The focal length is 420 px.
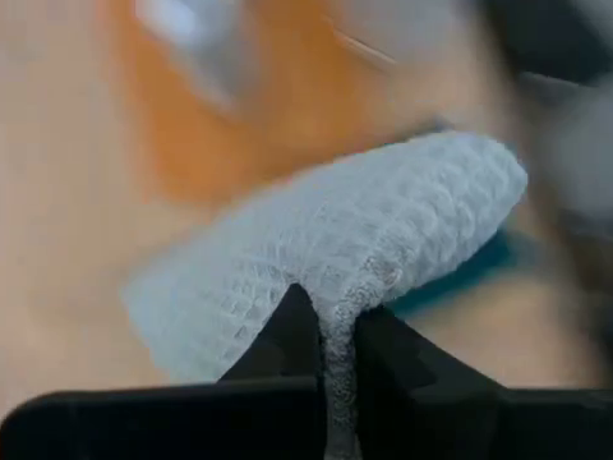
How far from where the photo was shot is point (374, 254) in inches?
3.61

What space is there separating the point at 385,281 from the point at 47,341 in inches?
17.29

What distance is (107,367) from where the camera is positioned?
0.40 meters

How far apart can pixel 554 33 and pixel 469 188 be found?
0.40 metres

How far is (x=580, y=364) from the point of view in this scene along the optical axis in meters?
0.36

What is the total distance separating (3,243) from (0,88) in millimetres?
174

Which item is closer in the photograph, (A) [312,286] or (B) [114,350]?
(A) [312,286]

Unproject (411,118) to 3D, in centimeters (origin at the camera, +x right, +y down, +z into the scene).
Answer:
(10.1, -10.8, 40.2)

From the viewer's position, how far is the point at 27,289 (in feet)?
1.38

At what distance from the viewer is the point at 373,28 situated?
1.356ft

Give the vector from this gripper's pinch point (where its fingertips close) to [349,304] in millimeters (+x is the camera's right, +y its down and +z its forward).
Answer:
(2, -3, -20)

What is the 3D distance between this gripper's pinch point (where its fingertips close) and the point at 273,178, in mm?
308

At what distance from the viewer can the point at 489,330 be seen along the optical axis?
375 millimetres

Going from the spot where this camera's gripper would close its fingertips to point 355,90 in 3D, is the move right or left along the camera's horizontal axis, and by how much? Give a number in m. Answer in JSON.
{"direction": "right", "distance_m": 0.041}

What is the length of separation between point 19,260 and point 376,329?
0.47m

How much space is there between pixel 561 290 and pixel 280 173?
27.8 centimetres

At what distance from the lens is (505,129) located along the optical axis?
0.40 meters

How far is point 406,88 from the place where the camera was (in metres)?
0.40

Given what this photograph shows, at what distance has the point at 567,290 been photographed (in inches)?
14.68

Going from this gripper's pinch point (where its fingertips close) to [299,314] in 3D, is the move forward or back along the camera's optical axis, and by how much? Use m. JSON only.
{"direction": "back", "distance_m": 0.025}

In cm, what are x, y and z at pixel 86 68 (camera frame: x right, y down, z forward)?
(-24.1, -17.6, 44.1)

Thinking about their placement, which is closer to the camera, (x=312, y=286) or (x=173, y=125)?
(x=312, y=286)

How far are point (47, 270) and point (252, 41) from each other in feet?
1.04

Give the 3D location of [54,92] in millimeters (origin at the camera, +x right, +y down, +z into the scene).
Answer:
(-276, -150, 442)
